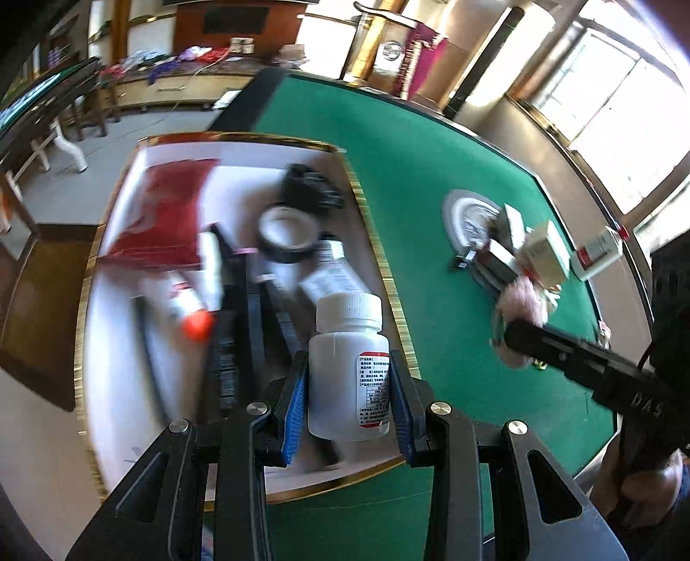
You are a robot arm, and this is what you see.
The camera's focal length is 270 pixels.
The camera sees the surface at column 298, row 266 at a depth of 23 cm.
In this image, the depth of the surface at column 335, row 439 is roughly 9 cm.
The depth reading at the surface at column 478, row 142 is 59 cm.
